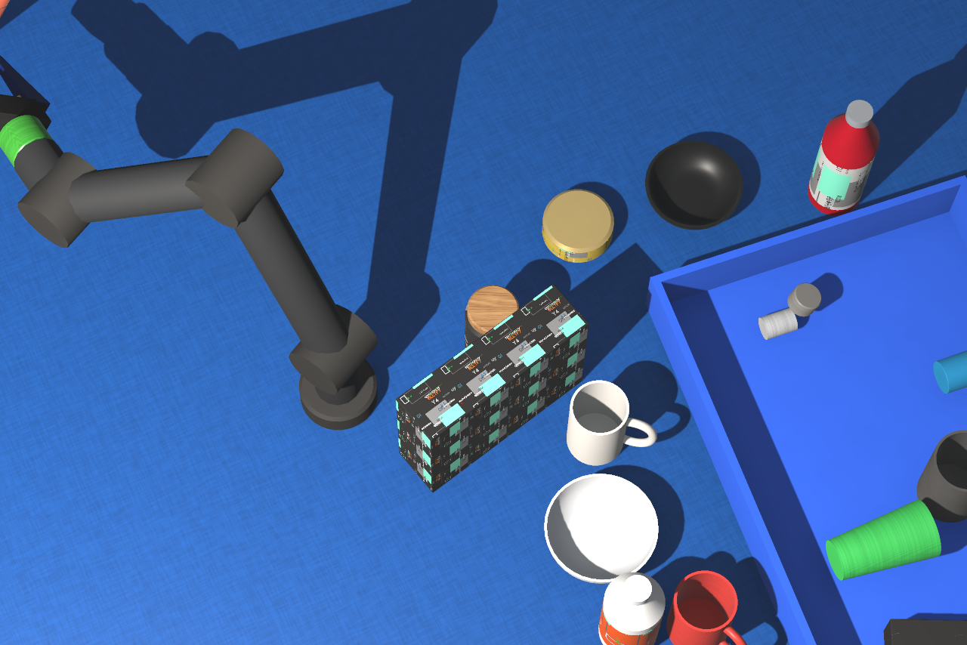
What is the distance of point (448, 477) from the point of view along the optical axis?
2.66 metres

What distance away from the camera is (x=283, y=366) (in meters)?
2.73

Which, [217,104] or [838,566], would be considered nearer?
[838,566]

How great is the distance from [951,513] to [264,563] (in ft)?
2.55

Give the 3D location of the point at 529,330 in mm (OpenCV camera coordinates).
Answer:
(50, 9, 2565)

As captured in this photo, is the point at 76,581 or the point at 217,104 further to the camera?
the point at 217,104

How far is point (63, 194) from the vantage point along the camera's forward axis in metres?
2.40

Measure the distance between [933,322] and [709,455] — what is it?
0.32 meters

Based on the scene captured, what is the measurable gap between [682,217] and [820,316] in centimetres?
20.5

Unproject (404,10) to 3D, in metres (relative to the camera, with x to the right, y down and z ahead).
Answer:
(-0.099, -0.393, 2.926)

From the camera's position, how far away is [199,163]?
2.35 meters

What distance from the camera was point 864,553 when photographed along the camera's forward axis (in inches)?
101.48

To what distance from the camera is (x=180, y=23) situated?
2.92 meters

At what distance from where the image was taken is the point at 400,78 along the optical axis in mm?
2886

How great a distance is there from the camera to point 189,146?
284.4cm

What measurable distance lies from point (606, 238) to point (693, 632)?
0.51m

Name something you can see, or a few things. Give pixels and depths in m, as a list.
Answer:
- bowl (693,185): 2.825 m
- mug (602,424): 2.698 m
